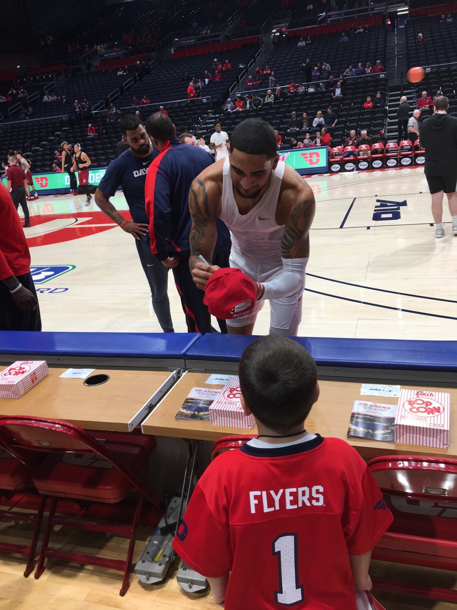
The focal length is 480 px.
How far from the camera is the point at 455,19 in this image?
1942 cm

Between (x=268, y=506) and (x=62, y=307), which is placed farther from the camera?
(x=62, y=307)

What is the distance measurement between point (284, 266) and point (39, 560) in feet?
5.33

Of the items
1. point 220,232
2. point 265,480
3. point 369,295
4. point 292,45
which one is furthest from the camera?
point 292,45

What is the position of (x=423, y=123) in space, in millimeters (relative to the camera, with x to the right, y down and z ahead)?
(2227, -2072, 5512)

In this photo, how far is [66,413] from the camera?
5.90ft

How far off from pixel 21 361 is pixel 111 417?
0.78 metres

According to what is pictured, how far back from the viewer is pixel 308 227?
222cm

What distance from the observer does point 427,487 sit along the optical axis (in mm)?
1200

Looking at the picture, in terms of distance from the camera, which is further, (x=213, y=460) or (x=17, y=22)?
(x=17, y=22)

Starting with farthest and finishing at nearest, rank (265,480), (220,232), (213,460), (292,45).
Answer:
(292,45)
(220,232)
(213,460)
(265,480)

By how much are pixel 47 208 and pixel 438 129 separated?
9933 mm

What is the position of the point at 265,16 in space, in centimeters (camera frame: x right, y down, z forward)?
(202, -1569, 2633)

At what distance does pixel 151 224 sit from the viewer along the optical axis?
2.92m

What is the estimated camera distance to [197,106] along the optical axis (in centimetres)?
1823

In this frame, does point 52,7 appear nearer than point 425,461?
No

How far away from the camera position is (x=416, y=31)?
2023 centimetres

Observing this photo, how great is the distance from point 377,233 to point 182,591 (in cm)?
553

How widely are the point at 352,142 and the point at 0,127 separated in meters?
17.3

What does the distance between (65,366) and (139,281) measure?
3.24m

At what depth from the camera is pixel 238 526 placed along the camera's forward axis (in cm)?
104

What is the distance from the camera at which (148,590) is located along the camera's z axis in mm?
1783

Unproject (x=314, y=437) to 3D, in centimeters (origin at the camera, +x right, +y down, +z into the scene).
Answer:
(19, 29, 106)
